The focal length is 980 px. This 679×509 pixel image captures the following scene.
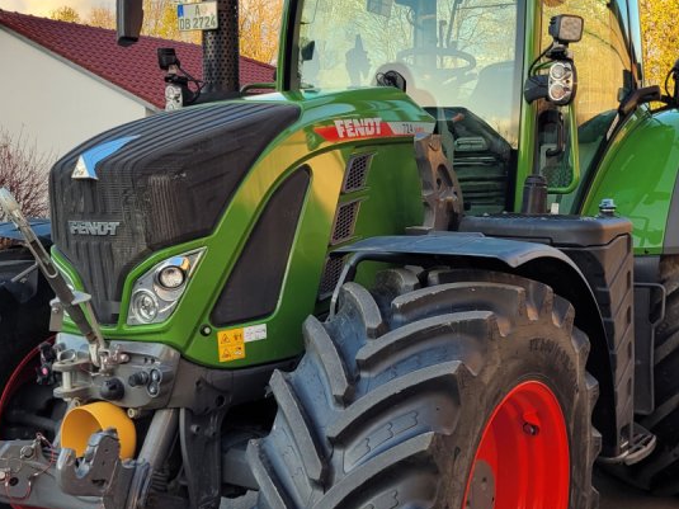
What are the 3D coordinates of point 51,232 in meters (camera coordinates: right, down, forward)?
(-0.96, -0.07, 3.28)

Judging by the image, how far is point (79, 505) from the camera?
269 centimetres

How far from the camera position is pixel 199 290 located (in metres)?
2.74

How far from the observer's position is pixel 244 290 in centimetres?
285

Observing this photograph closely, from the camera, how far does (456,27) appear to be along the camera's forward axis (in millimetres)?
3699

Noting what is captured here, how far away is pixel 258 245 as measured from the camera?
9.41 ft

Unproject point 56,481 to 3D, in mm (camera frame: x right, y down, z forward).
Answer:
(-744, 598, 2577)

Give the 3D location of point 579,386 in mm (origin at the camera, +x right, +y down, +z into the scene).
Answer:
(706, 388, 2865)

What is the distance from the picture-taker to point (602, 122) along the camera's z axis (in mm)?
4192

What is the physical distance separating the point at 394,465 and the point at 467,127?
180 cm

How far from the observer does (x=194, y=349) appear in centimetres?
273

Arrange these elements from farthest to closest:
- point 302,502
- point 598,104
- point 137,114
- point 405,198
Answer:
point 137,114, point 598,104, point 405,198, point 302,502

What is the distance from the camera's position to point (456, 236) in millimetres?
2827

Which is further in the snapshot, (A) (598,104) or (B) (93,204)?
(A) (598,104)

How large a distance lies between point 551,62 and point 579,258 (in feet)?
2.56

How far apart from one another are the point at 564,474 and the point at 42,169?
526 inches

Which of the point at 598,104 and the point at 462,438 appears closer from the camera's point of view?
the point at 462,438

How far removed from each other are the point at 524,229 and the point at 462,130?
635 millimetres

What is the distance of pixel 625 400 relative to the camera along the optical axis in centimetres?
339

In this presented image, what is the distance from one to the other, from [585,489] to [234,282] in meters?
1.21

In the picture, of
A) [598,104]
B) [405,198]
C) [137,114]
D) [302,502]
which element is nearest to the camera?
[302,502]

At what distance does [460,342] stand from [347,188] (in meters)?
0.85

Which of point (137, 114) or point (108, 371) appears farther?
point (137, 114)
